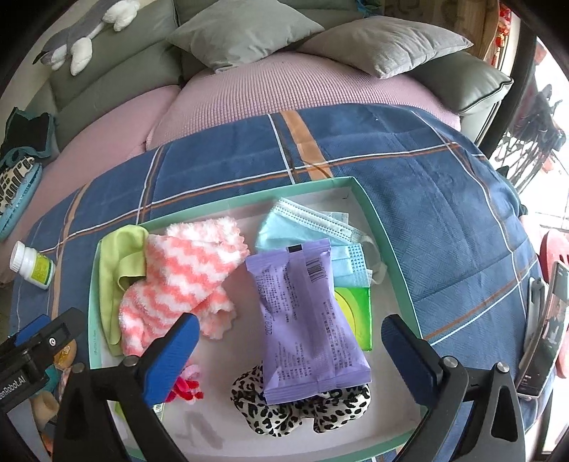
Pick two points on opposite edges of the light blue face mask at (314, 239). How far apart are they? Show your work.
Real size ~ 10.9 cm
Opposite edges: (265, 217), (384, 271)
Size in the image = sqrt((384 - 265)**2 + (271 - 217)**2) = 131 px
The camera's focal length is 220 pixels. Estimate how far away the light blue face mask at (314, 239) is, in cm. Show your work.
Depth = focal length * real size / size in the image = 220 * 10.9 / 131 = 18.3 cm
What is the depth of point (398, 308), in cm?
15.1
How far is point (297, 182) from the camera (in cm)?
22.9
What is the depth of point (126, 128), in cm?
40.5
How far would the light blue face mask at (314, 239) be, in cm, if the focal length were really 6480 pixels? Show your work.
Depth = focal length * real size / size in the image = 6480 * 10.9 / 131 = 539.2 cm
